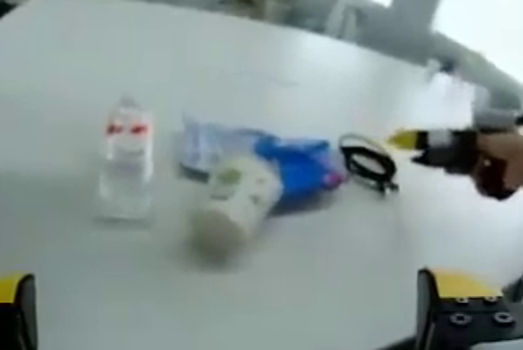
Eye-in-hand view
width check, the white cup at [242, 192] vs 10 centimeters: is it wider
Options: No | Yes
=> No
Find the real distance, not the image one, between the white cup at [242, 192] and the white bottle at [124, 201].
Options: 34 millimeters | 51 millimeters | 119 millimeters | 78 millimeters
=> 119 millimeters
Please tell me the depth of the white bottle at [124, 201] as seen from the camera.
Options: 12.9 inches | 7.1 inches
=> 12.9 inches
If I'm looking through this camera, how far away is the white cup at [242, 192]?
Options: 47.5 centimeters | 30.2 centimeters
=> 30.2 centimeters
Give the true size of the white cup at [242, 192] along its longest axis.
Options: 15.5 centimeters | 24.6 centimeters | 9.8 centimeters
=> 9.8 centimeters
